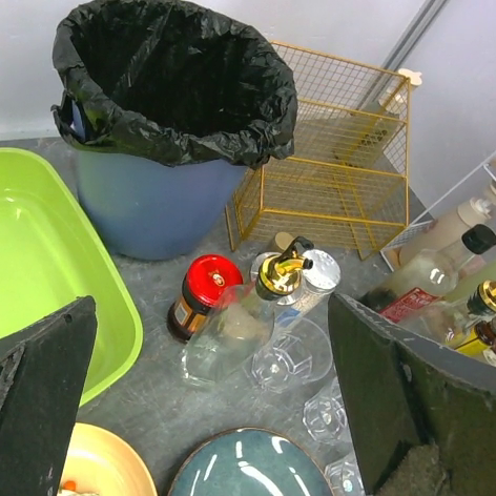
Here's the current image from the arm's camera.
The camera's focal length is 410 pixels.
The real-world width of the cap near (479, 239) is close to thirty-five millimetres.
From the viewpoint of this photo, the cap near (479, 239) is four hundred sixty-eight millimetres away.
The estimated depth of the red-lidded jar from the camera is four hundred seventy millimetres.
Measured from the camera, the bottle near (428, 275) is five hundred thirty-three millimetres away.
